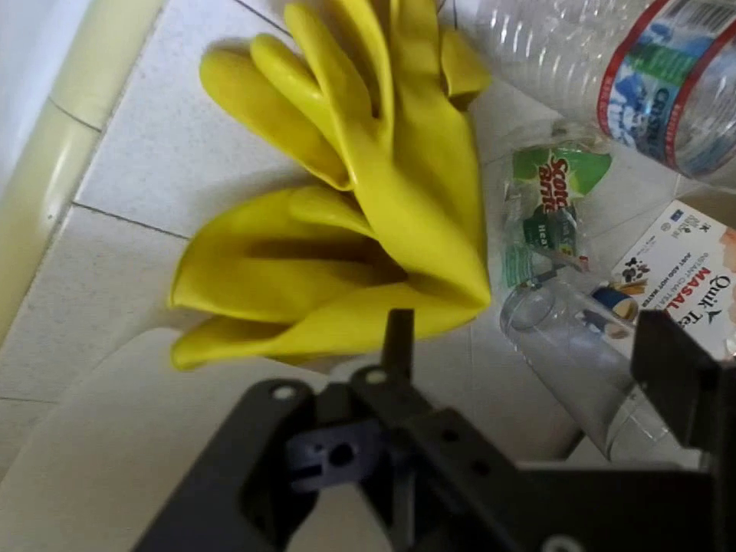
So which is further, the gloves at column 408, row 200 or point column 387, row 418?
Of the gloves at column 408, row 200 and point column 387, row 418, the one sitting further away is the gloves at column 408, row 200.

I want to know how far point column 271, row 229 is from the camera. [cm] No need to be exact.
The camera depth at point column 271, row 229 is 29 cm.

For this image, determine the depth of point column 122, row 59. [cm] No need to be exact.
Point column 122, row 59 sits 24 cm from the camera.

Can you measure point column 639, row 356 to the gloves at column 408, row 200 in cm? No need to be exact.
The straight-line distance between point column 639, row 356 and the gloves at column 408, row 200 is 12 cm.

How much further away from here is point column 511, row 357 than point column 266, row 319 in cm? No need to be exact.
Depth-wise, point column 511, row 357 exceeds point column 266, row 319 by 21 cm.

